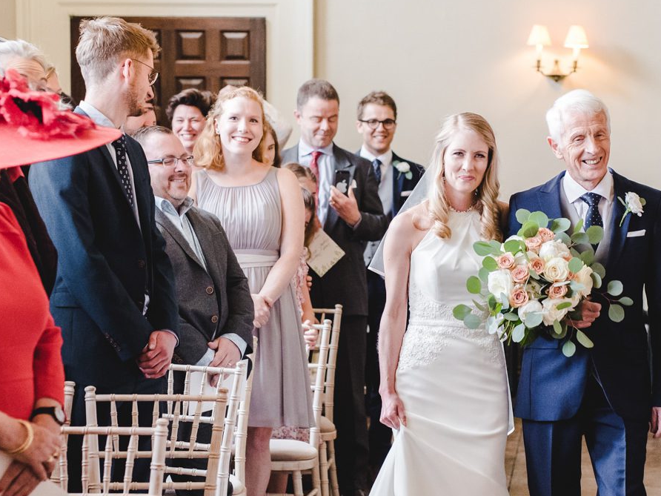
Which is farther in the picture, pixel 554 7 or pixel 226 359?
pixel 554 7

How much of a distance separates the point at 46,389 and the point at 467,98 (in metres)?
5.90

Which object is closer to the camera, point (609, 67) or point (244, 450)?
point (244, 450)

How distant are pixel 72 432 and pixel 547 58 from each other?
18.9 feet

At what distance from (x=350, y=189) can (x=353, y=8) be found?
2364 mm

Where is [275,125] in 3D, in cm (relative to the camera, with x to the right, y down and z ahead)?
(-23, -51, 546)

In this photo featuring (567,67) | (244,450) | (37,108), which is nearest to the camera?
(37,108)

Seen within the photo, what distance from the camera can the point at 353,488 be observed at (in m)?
6.10

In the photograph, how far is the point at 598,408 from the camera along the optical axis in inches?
142

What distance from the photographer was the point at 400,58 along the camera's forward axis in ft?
27.2

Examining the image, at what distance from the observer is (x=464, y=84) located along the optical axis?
8.25 metres

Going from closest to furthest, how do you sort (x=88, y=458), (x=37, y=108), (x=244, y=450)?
(x=37, y=108) < (x=88, y=458) < (x=244, y=450)

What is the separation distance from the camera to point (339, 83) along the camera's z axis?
8.37 meters

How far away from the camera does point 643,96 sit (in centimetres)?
809

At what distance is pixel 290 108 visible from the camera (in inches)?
335

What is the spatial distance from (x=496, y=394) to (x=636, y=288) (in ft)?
1.67

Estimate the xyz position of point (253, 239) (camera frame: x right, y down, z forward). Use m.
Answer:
(-0.29, -0.03, 5.06)

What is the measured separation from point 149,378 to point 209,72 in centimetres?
489

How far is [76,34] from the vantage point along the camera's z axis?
8508 millimetres

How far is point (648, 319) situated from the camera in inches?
145

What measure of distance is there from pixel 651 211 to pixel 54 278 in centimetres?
166

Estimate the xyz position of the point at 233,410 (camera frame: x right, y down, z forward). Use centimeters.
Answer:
(-27, 46, 371)

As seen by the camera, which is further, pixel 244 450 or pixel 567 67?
pixel 567 67
